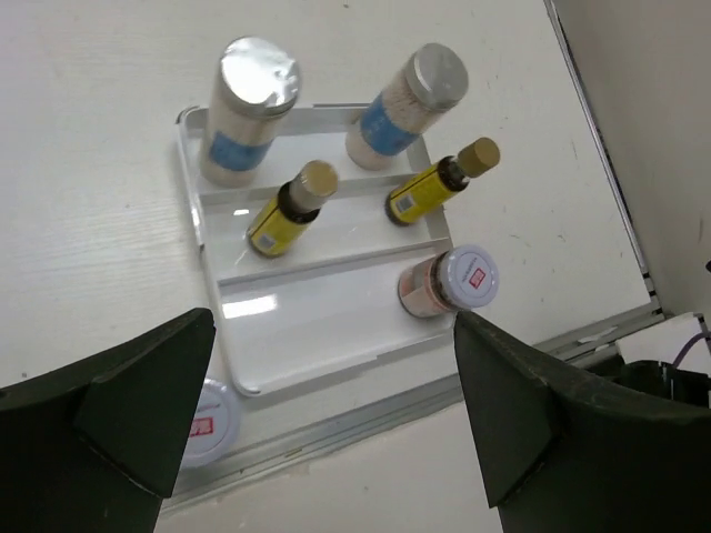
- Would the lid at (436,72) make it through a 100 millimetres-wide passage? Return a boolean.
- True
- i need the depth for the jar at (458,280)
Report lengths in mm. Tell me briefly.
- 406 millimetres or so.
